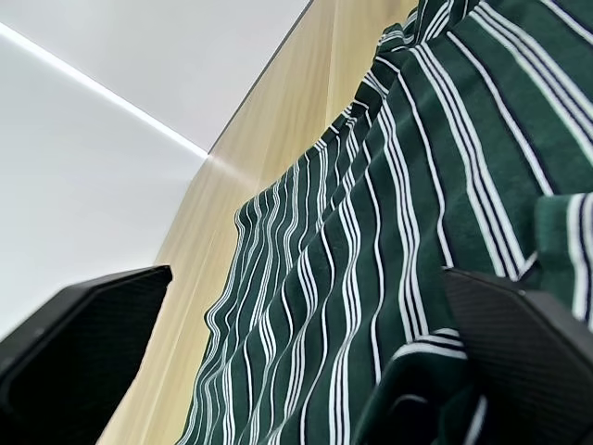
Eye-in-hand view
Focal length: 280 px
Seen from the camera, the point at x=525, y=117 lies at a depth of 11.6cm.
In the comparison between the point at x=139, y=307 and the point at x=369, y=25, the closer to the camera is the point at x=139, y=307.
Looking through the camera, the point at x=14, y=317 is about 54.6cm away.
The depth of the point at x=193, y=331 is 33.4cm.
